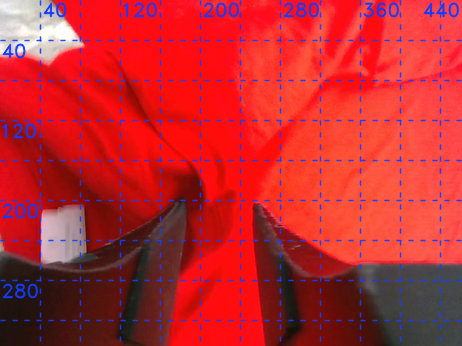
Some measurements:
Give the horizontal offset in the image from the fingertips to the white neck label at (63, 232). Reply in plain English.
About 67 mm left, I think.
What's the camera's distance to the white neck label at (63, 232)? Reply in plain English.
Maybe 122 mm.
